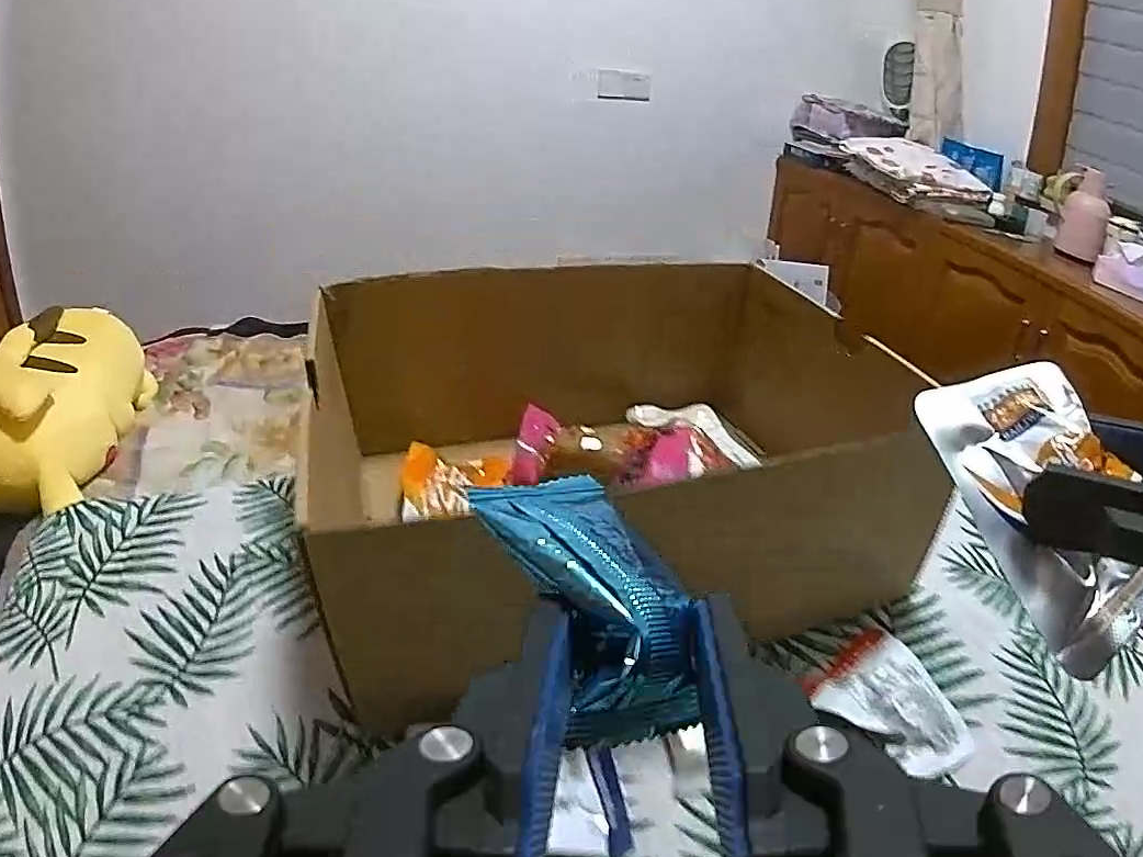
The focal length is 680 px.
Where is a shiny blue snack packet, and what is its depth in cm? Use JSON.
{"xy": [634, 690], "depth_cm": 11.3}
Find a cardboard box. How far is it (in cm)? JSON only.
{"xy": [439, 359], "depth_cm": 40.5}
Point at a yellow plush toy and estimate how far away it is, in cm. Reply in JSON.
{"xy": [61, 388], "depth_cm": 63.1}
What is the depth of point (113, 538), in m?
0.31
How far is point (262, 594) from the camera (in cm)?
30.3
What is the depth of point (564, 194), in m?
1.88
